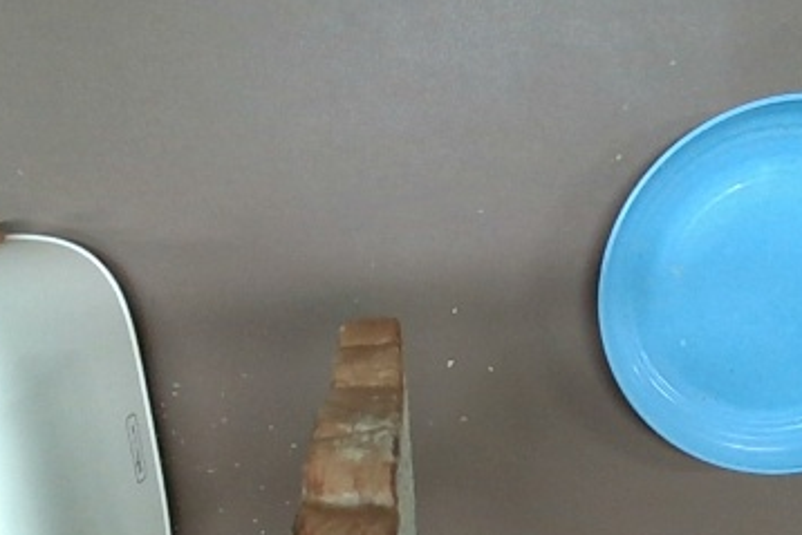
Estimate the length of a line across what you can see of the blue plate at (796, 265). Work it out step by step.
Actual span ~ 19.9 cm
Edges: (793, 95), (793, 471)
Apparent span = 471 - 95 = 376 px
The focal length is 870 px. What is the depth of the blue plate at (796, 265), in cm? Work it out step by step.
Depth = focal length * actual span / apparent span = 870 * 19.9 / 376 = 46.0 cm
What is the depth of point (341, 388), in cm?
17.9
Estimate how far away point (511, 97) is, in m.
0.452
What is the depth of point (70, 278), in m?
0.438
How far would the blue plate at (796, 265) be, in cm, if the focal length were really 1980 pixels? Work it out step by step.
Depth = focal length * actual span / apparent span = 1980 * 19.9 / 376 = 104.8 cm
